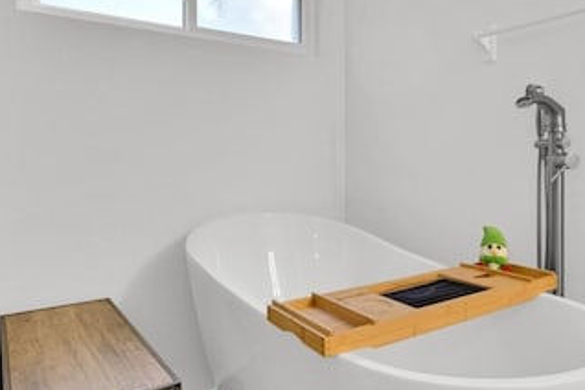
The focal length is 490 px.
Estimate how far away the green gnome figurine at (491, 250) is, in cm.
152.4
